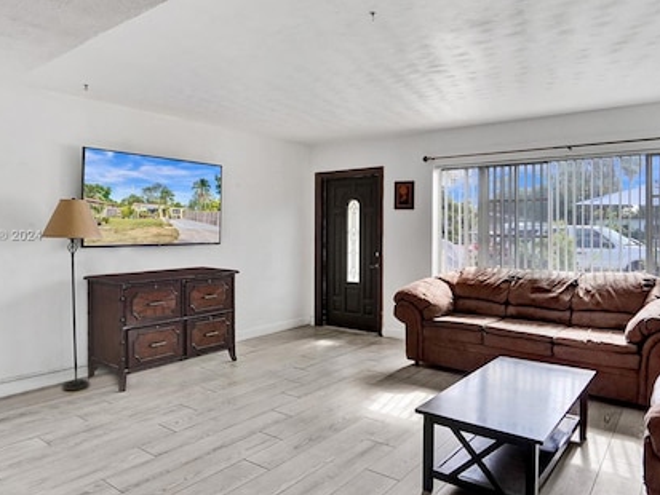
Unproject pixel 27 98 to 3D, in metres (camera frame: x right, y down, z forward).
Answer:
(-2.40, -1.19, 3.83)

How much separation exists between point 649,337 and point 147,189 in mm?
4306

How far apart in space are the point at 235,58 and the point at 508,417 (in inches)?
104

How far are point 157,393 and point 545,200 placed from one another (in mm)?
3918

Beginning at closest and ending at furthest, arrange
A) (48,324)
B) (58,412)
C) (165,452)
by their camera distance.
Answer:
1. (165,452)
2. (58,412)
3. (48,324)

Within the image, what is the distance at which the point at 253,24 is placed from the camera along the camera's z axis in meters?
2.54

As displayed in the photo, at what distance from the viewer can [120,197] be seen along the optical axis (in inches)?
169

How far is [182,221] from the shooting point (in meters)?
4.80

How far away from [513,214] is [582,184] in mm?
702

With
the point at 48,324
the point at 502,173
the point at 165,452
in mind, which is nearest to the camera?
the point at 165,452

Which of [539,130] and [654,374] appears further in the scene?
[539,130]

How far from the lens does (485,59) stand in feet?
9.81

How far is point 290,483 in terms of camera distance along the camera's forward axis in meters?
2.41

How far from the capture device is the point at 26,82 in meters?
3.65

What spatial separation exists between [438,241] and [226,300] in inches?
94.7

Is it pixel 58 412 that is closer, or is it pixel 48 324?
pixel 58 412

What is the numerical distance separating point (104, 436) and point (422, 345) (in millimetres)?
2646

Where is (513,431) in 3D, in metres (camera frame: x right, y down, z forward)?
(0.82, 0.82, 2.08)

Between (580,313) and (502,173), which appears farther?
(502,173)

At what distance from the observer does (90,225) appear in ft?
12.4

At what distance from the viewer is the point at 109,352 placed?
393cm

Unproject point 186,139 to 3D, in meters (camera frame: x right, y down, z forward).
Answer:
(-1.47, -1.11, 4.89)

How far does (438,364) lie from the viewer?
4.31 m
